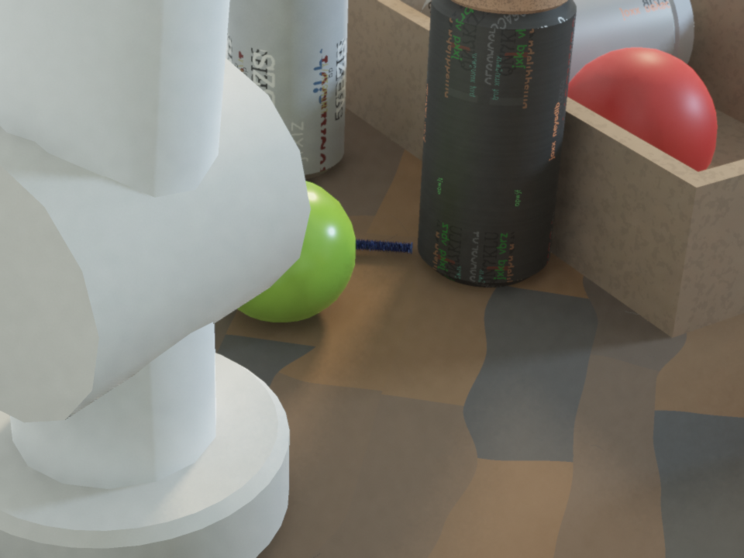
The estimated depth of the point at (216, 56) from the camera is 44.6 cm.
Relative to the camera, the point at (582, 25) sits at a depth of 80.1 cm.
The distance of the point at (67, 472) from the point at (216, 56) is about 15.3 cm.
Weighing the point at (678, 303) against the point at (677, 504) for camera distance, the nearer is the point at (677, 504).
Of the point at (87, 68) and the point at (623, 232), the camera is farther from the point at (623, 232).
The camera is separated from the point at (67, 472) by 50.1 cm.
